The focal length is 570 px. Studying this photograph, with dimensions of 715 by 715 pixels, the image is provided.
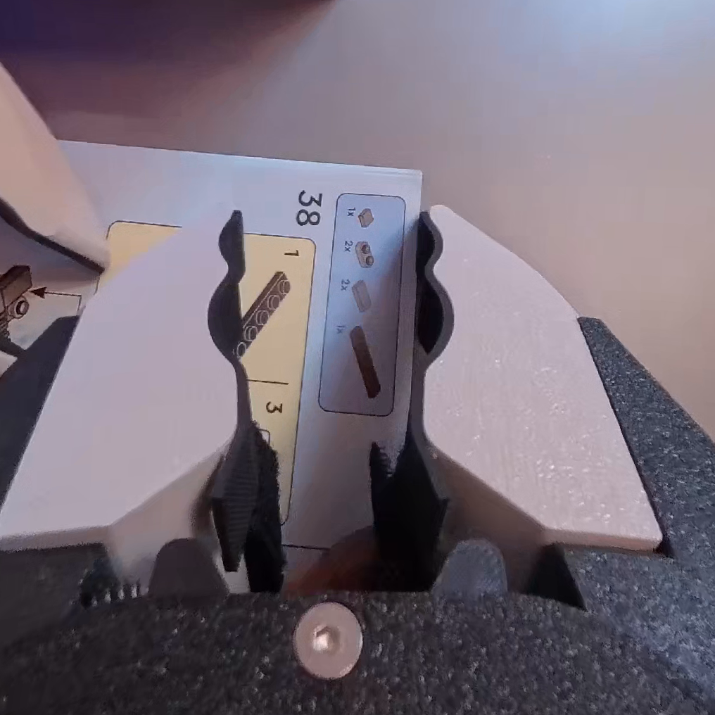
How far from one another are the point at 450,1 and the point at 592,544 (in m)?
0.149

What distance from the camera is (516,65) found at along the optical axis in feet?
0.492

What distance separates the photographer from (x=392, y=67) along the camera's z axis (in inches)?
5.83

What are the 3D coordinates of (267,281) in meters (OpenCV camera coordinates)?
(-0.023, -0.021, 0.142)

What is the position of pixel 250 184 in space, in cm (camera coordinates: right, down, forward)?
(-2.8, -4.7, 14.3)

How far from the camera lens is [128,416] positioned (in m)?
0.077

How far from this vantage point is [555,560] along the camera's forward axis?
2.70 inches

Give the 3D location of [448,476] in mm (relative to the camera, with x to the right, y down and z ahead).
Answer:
(11, 13, 74)

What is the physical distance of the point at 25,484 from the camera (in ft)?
0.229

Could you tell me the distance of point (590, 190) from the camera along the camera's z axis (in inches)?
5.84

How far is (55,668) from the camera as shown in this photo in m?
0.053

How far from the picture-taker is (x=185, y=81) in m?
0.144

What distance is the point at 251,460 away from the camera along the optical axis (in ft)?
0.274
